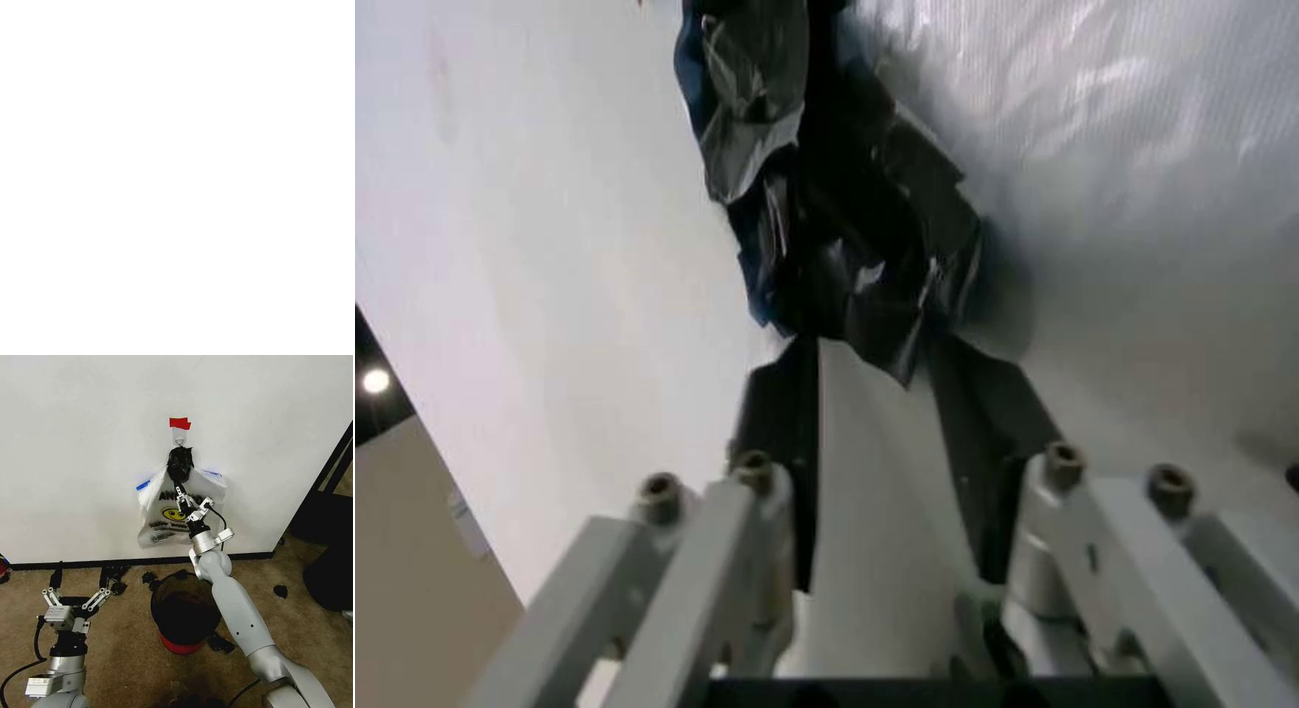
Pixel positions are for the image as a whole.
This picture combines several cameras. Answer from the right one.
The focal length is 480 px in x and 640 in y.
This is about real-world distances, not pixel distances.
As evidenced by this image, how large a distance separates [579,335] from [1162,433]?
0.33m

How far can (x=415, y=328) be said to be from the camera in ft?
1.93

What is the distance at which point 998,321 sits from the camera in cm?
12.2

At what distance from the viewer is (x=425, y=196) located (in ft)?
1.40

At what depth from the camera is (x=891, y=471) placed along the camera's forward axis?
0.16 metres

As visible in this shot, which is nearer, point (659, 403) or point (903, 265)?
point (903, 265)

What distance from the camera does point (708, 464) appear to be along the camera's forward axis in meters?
0.27

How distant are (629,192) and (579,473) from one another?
234 millimetres

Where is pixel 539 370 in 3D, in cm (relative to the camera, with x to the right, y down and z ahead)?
(-23.3, 0.7, 39.2)

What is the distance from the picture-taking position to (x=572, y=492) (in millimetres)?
430

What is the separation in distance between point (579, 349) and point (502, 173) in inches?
4.05

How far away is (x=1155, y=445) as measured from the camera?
0.339 feet

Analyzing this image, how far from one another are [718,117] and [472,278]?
15.50 inches

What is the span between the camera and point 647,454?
31.5 centimetres

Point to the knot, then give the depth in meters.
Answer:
[827,220], 0.128 meters

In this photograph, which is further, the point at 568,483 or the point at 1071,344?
the point at 568,483

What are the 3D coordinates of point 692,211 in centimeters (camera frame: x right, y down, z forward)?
(-5.8, -5.0, 21.6)

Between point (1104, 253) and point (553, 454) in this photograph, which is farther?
point (553, 454)
